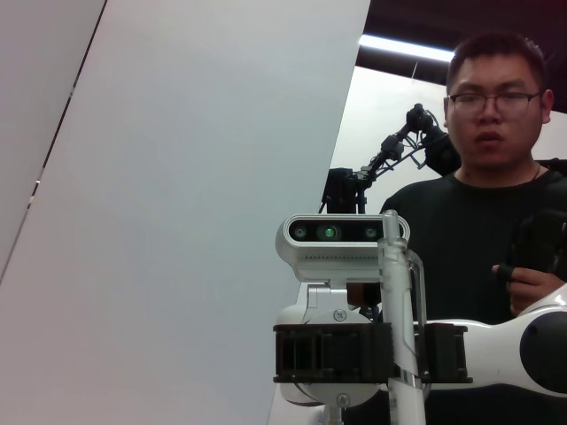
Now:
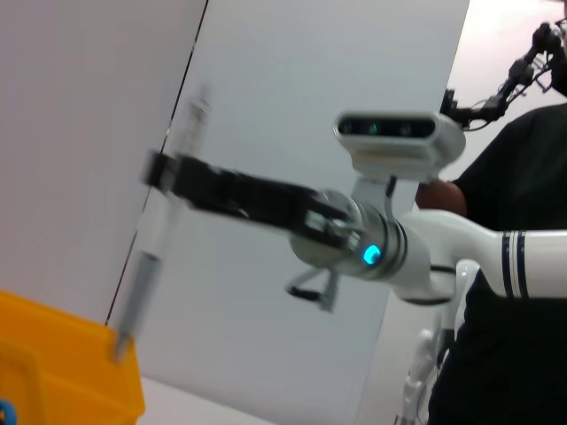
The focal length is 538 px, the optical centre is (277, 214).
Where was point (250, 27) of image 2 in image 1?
[126, 90]
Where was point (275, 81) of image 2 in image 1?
[153, 147]
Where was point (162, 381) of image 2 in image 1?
out of view
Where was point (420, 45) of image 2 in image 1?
[303, 119]
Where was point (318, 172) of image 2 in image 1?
[200, 246]
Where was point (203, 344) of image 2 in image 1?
out of view
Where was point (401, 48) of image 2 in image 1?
[285, 120]
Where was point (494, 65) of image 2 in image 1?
[371, 135]
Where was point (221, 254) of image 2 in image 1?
[85, 341]
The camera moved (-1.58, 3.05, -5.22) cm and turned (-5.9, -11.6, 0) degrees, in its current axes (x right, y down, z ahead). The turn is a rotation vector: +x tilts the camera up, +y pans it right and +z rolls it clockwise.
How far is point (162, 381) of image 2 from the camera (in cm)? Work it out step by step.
Match in image 1: out of view, so can't triangulate
Depth ≈ 81.9 cm
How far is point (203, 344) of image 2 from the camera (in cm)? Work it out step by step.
Match in image 1: out of view, so can't triangulate
Depth ≈ 81.5 cm
